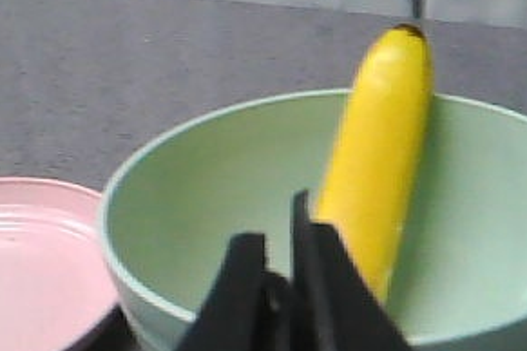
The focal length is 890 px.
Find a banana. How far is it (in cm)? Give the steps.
Position in the image: (366, 190)
Edges: (334, 147), (414, 167)
Apparent size = sqrt((414 - 334)^2 + (167 - 147)^2) = 82 px
Physical size: about 3.8 cm
Depth = focal length * physical size / apparent size = 890 * 3.8 / 82 = 41.2 cm
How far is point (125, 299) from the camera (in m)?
0.31
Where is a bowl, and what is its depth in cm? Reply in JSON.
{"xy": [515, 219], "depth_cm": 40.3}
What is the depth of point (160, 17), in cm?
90.4
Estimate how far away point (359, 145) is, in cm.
40.3
